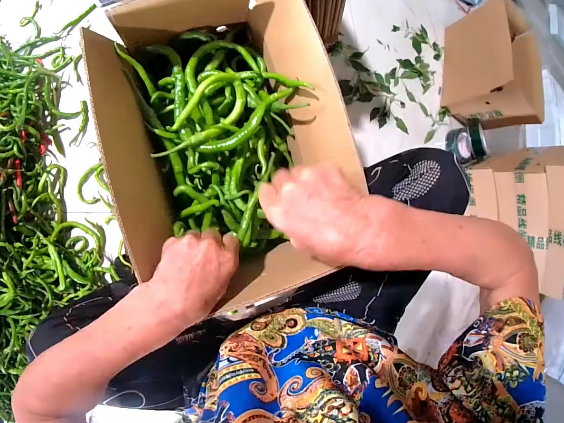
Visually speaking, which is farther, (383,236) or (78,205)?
(78,205)

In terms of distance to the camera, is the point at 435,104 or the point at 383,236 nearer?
the point at 383,236

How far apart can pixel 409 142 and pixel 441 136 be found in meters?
0.142

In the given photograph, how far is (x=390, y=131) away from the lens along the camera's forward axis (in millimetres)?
758

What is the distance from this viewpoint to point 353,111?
0.727 metres

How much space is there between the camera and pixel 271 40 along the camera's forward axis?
336 mm

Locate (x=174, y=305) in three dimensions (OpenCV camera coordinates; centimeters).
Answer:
(-9.5, 8.8, 24.5)

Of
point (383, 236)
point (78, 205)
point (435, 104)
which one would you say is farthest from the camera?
point (435, 104)

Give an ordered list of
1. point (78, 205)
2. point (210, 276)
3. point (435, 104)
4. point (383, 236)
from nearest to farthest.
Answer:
point (383, 236) < point (210, 276) < point (78, 205) < point (435, 104)

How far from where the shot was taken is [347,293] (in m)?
0.431

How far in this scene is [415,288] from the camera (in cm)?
43.7

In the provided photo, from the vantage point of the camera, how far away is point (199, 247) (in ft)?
0.904

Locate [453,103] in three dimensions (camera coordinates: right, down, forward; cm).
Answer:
(57.8, -32.8, 78.3)

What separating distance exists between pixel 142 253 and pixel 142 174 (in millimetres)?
89

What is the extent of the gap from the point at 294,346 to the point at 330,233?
18.6 centimetres

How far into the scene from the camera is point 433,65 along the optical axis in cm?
77.3

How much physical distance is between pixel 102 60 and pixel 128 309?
27.2cm

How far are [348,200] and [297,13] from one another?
22.8cm

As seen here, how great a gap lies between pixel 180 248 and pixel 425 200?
29.5cm

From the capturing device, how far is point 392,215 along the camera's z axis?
0.236 metres

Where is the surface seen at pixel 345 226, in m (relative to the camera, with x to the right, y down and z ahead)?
(0.052, 0.013, 0.233)

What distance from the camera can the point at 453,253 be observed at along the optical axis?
23.0cm
